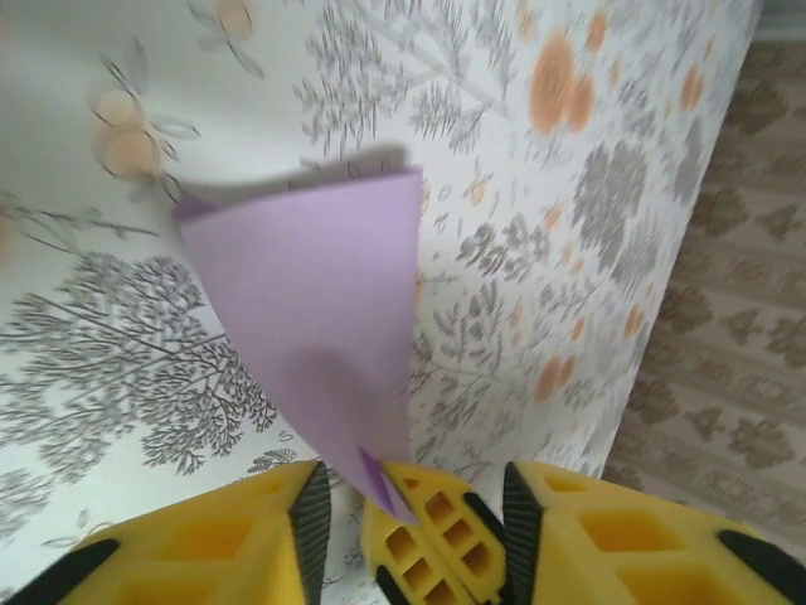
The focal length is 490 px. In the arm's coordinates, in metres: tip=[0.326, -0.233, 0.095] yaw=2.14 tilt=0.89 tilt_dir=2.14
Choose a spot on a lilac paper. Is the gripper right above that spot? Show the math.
Lilac paper: pixel (309, 271)
Where the gripper would land: (197, 351)
Offset right in the picture ≈ 0.040 m
Offset up in the picture ≈ 0.012 m
Picture right, in the arm's axes = (cos(yaw), sin(yaw)) = (cos(2.14), sin(2.14)) = (-0.539, 0.842)
Picture up, in the arm's axes = (-sin(yaw), cos(yaw)) = (-0.842, -0.539)
Move = offset right * picture right + offset up * picture up = 0.040 * (-0.539, 0.842) + 0.012 * (-0.842, -0.539) = (-0.032, 0.027) m
New position = tip + move = (0.326, -0.233) + (-0.032, 0.027) = (0.294, -0.206) m
Distance to move = sqrt((-0.032)^2 + 0.027^2) = 0.042 m
Lined up (within 0.02 m)? 0.042 >= 0.02, so no
